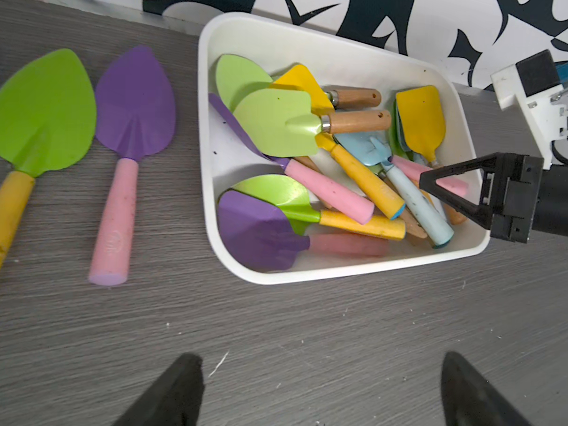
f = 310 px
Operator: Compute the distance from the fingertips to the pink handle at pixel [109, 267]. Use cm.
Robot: 20.6cm.
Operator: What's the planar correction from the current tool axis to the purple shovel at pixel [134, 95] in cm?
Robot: Left 17.4cm and up 3.2cm.
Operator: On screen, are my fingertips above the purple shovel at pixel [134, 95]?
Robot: No.
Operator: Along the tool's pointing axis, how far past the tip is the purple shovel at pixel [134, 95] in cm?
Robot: 25.1cm.
